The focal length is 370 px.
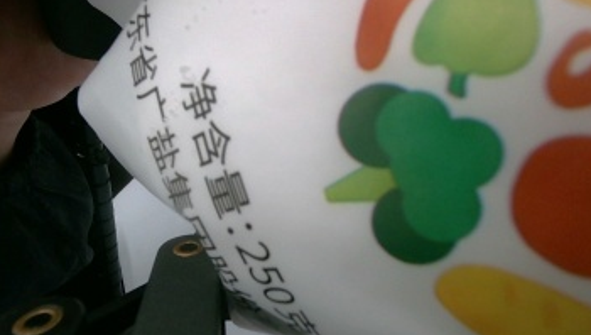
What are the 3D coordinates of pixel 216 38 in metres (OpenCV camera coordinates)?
(-0.013, -0.022, 0.061)

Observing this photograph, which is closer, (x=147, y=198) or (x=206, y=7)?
(x=206, y=7)

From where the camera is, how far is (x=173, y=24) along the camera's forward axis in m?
0.065

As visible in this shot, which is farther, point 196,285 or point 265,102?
point 196,285

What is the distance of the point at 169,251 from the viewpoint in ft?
0.299

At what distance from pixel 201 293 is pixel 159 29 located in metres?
0.054

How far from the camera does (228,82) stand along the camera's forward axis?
6.1 centimetres

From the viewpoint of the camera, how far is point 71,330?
0.068 metres

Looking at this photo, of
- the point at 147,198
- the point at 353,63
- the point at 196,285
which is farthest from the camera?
the point at 147,198

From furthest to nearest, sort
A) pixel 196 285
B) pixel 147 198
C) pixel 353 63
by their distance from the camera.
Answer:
pixel 147 198 → pixel 196 285 → pixel 353 63

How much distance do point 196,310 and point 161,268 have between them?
0.057ft

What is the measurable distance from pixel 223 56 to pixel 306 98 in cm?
1.7

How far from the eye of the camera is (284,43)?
0.055 m

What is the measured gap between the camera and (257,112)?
0.194ft

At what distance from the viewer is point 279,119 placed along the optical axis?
5.8 cm

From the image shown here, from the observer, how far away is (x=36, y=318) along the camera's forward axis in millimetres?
71

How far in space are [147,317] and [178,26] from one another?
55 mm

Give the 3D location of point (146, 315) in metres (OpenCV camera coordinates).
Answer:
(-0.029, 0.029, 0.071)

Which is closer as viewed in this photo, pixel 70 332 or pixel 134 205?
pixel 70 332

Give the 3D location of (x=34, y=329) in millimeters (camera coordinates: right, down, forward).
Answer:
(-50, 31, 69)

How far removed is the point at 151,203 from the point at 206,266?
10.98 inches

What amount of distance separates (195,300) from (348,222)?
1.58 inches

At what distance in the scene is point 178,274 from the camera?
8.3 cm
